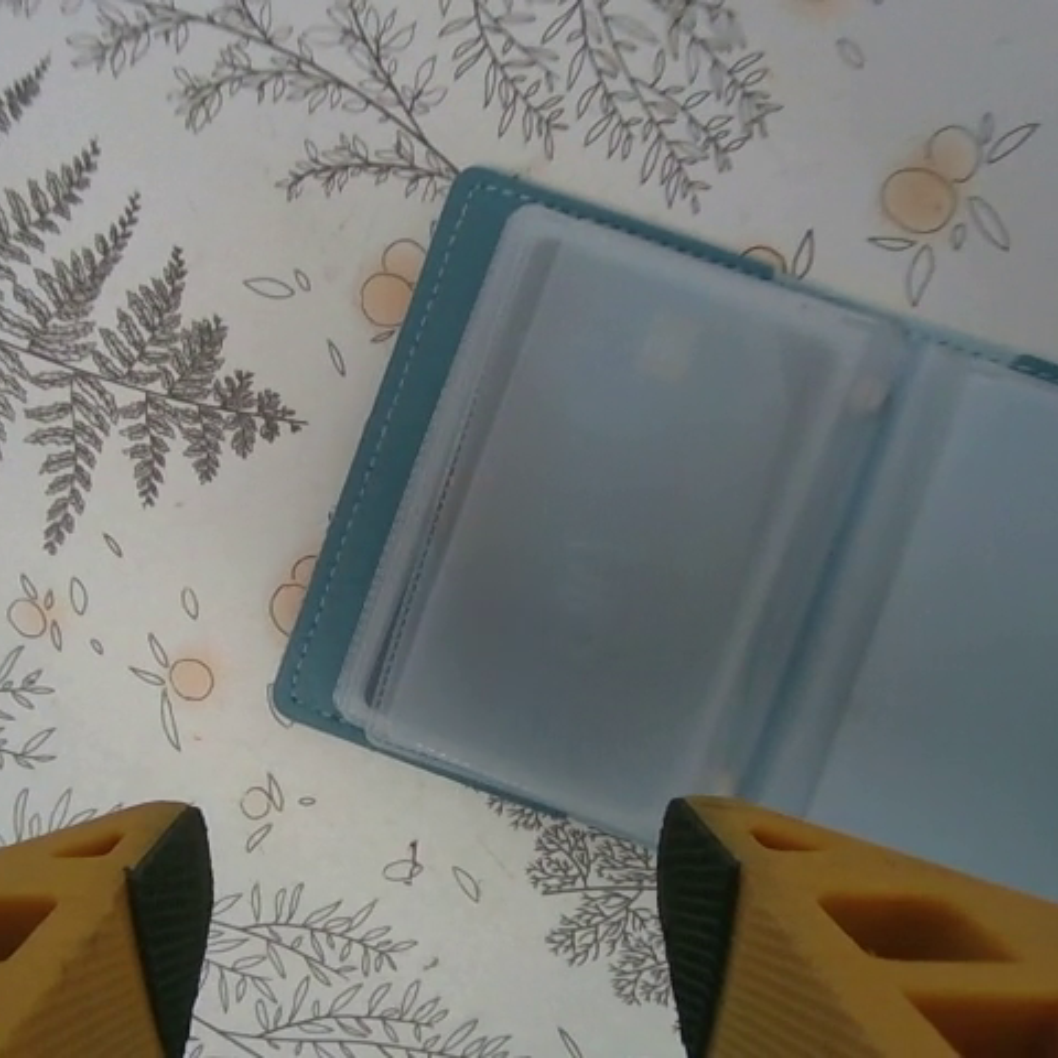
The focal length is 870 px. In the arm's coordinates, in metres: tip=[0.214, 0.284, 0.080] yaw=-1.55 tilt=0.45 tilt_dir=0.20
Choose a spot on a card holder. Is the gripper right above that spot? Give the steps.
Card holder: at (671, 574)
Where the gripper would land: (462, 717)
Offset right in the picture ≈ 0.036 m
Offset up in the picture ≈ 0.025 m
Picture right, in the arm's axes = (cos(yaw), sin(yaw)) = (cos(-1.55), sin(-1.55)) = (0.021, -1.000)
Picture up, in the arm's axes = (-sin(yaw), cos(yaw)) = (1.000, 0.021)
Move = offset right × picture right + offset up × picture up = 0.036 × (0.021, -1.000) + 0.025 × (1.000, 0.021) = (0.026, -0.035) m
Goal = tip + move = (0.214, 0.284) + (0.026, -0.035) = (0.240, 0.249) m
Distance to move = √(0.026² + (-0.035)²) = 0.044 m
Lined up (within 0.02 m)? 0.044 ≥ 0.02, so no
